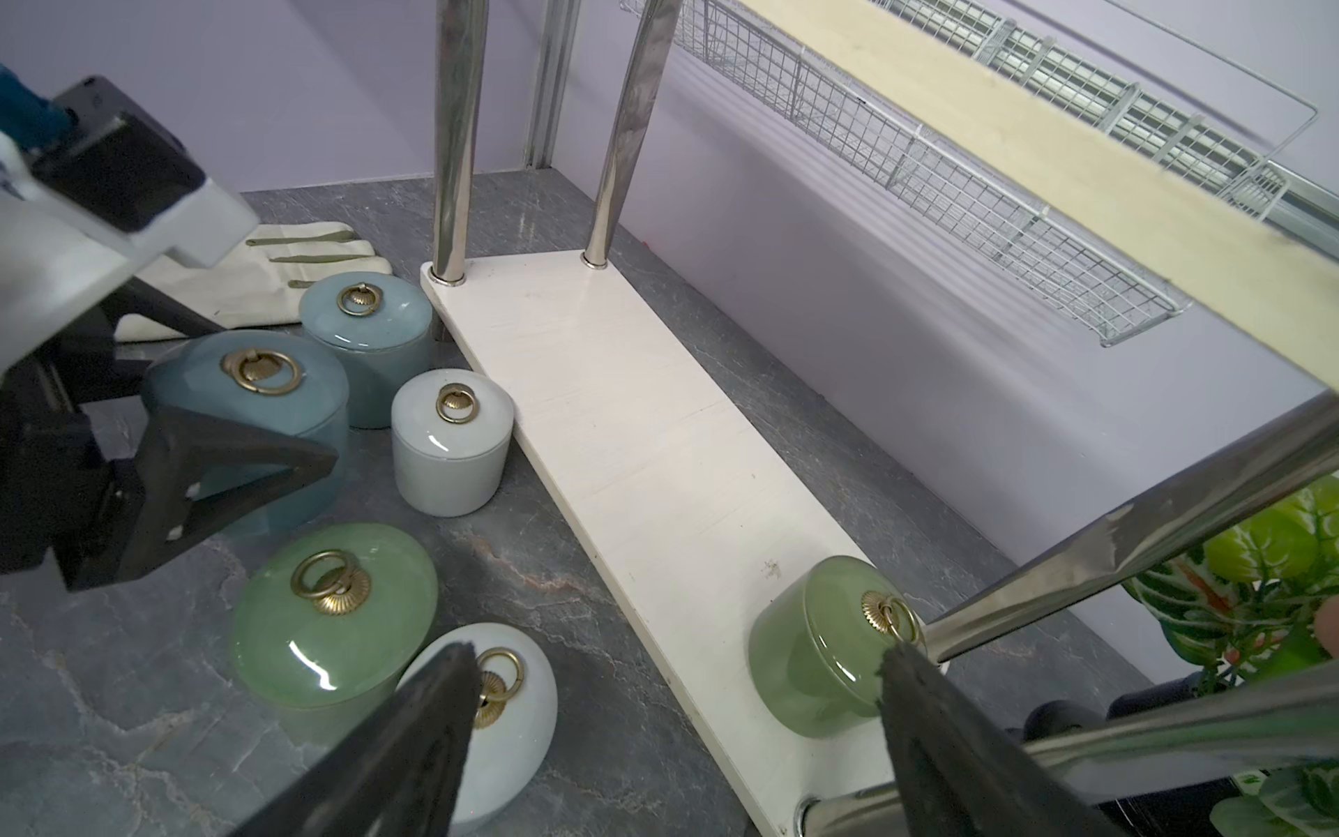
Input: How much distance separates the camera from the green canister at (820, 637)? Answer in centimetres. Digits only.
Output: 24.5
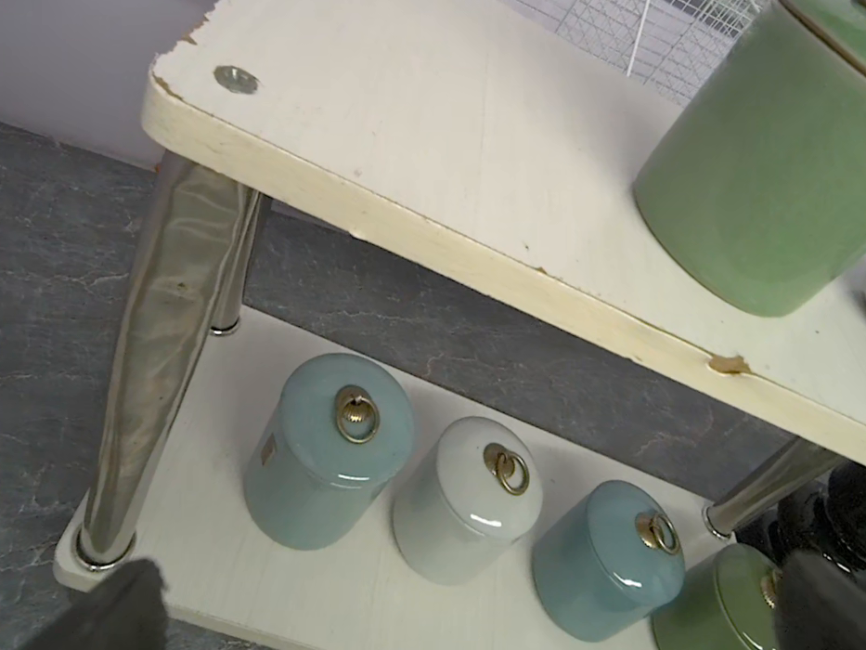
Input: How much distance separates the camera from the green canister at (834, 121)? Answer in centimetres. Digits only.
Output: 18.6
